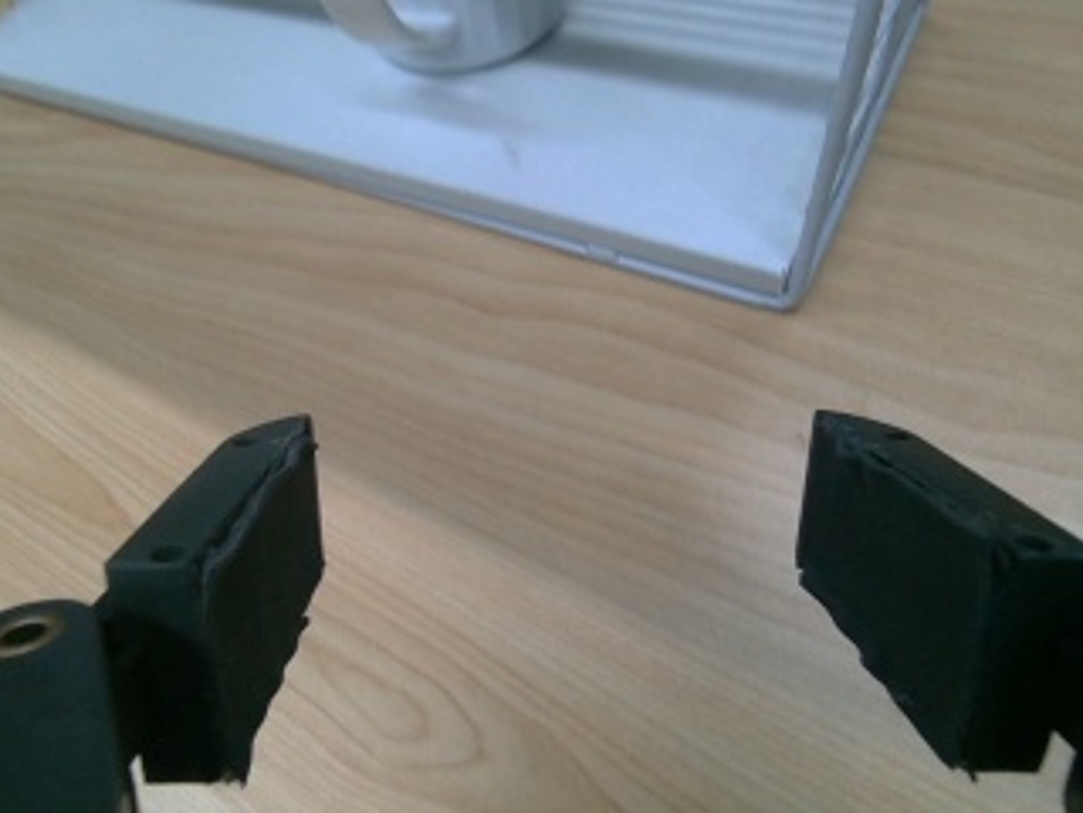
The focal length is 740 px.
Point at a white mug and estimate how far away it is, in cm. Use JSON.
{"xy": [438, 35], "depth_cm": 25.3}
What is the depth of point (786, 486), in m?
0.184
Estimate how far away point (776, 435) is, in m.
0.191
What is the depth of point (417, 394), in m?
0.216
